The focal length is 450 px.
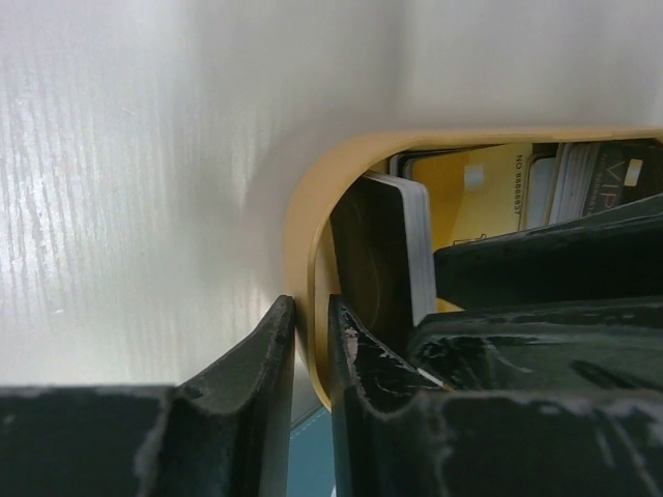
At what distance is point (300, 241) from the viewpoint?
5.37 inches

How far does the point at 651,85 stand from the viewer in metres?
0.21

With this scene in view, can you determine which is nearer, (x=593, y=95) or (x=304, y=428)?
(x=304, y=428)

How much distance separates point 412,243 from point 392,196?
15 mm

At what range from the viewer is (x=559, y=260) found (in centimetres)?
11.6

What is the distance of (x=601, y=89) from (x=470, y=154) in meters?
0.07

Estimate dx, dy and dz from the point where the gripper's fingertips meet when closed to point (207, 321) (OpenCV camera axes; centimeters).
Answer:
(-4.0, 0.8, 1.7)

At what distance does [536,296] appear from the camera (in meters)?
0.12

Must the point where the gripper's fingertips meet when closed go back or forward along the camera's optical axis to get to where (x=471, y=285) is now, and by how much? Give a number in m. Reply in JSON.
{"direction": "back", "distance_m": 0.021}

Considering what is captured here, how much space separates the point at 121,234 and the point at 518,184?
15.8 centimetres

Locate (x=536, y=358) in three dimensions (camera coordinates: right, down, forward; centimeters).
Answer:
(4.1, 2.2, 9.1)

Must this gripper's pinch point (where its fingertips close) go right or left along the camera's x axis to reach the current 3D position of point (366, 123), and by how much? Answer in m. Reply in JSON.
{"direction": "right", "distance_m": 0.019}

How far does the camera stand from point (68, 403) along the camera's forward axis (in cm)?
3.2

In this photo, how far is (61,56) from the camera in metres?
0.13

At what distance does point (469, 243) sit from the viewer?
0.12 m

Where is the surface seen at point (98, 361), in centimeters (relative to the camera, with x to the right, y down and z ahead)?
(-8.4, 4.1, 15.7)

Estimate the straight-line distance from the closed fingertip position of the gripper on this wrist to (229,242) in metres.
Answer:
0.04

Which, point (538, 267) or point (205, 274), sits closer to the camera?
point (538, 267)

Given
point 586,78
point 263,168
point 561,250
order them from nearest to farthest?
point 561,250 < point 263,168 < point 586,78

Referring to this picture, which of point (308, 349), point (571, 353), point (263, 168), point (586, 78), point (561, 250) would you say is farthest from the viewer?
point (586, 78)

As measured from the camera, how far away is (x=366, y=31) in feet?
0.51

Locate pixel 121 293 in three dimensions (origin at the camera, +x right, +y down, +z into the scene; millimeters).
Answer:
(-73, 16, 153)

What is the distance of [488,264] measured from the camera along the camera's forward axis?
4.86 inches

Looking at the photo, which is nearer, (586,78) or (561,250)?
(561,250)

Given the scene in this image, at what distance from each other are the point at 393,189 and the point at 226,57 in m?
0.07

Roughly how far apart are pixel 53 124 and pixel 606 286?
161 millimetres

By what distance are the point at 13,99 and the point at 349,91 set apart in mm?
105
